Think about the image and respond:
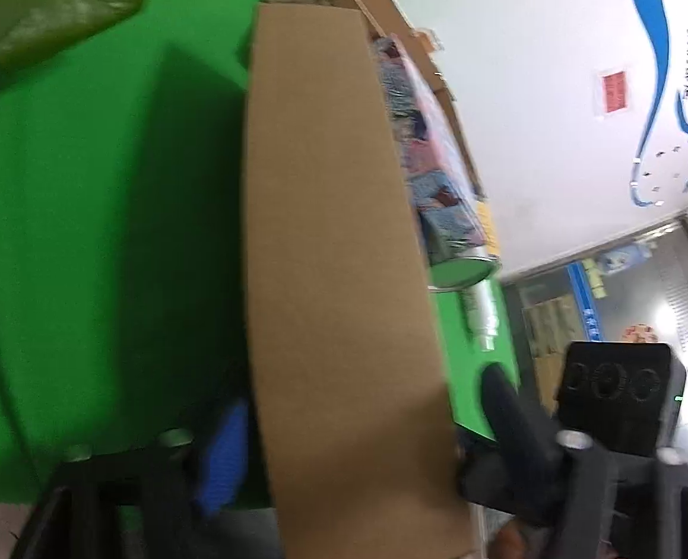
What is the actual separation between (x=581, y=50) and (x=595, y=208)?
3.919 ft

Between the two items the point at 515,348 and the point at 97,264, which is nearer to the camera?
the point at 97,264

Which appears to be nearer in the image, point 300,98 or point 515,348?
point 300,98

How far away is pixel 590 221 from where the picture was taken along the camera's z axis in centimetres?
195.4

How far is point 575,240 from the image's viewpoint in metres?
2.159

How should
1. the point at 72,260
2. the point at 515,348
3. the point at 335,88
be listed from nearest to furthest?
1. the point at 72,260
2. the point at 335,88
3. the point at 515,348

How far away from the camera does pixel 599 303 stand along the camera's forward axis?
2131 mm

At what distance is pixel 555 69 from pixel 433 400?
1.456 metres

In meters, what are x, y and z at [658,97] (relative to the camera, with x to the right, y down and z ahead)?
(1.396, -0.812, 1.023)

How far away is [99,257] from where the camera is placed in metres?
0.118

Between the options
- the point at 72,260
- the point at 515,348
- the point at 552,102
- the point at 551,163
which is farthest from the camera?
the point at 515,348

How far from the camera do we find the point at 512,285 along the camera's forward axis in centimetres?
262.2

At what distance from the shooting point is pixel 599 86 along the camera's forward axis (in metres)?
1.066

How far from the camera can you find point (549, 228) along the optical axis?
2029mm

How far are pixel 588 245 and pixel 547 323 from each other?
65.9 cm

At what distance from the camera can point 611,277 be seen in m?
2.119

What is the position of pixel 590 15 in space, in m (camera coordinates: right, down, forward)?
(0.836, -0.911, 0.792)

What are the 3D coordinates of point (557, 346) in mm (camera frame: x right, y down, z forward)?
(1502, 496, 2246)

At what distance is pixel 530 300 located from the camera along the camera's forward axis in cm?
249.5

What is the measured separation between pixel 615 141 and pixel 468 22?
101.6 cm

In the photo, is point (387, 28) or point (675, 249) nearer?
point (387, 28)

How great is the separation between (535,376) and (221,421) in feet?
8.777

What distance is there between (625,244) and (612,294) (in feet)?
1.329
